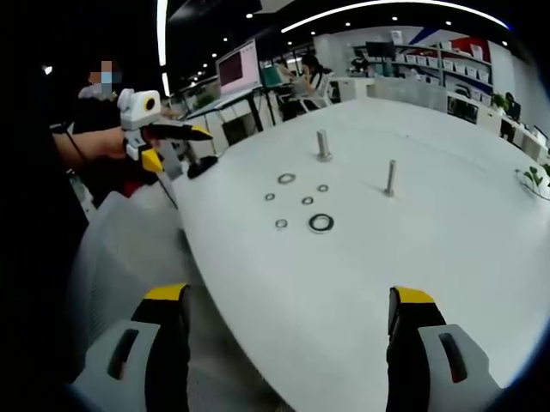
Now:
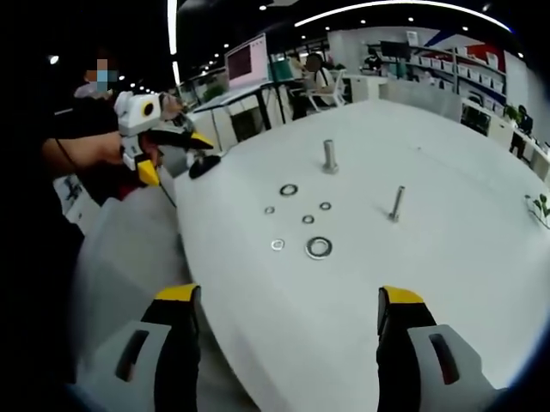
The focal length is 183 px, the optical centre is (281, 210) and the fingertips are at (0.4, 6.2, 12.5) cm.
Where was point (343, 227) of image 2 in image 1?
[342, 206]
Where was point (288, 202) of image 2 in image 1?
[287, 189]
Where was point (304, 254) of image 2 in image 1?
[307, 230]
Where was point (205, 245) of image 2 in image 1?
[209, 234]
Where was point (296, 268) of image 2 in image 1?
[299, 245]
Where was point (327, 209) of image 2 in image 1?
[325, 191]
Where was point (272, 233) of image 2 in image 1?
[274, 216]
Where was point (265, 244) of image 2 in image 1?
[267, 225]
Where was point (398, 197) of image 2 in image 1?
[391, 172]
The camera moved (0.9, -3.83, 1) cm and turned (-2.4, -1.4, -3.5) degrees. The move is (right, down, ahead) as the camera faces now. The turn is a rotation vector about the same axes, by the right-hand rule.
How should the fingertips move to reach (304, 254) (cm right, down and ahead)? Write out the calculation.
In image 1: (307, 230)
Lens distortion: small
Without the rotation = (307, 230) rotated by (2.4, 1.4, 3.5) degrees = (310, 224)
Shift in y = 224 − 254 = -30 px
Pixels from centre = 224 − 210 = 14 px
Depth = (focal length × move down − pixels from centre × move ahead) ÷ shift = (183 × (-3.83) − 14 × 1) ÷ (-30) = (-700.89 − 14) ÷ (-30) = -714.89 ÷ (-30) = 23.8 cm
Right of the camera ≈ 3.1 cm
Down from the camera ≈ 6.0 cm
Offset = (right, down, depth) − fingertips = (3.1, 6.0, 23.8) − (0.4, 6.2, 12.5) = (2.7, -0.2, 11.3) cm
Between the fingers? no
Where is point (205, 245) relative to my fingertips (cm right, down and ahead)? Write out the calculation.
In image 1: (209, 234)
Lens distortion: too large to triangulate
Depth ≈ 28.1 cm
Right of the camera ≈ -12.6 cm
Down from the camera ≈ 5.9 cm
Offset = (right, down, depth) − fingertips = (-12.6, 5.9, 28.1) − (0.4, 6.2, 12.5) = (-13.0, -0.3, 15.6) cm
Between the fingers? no
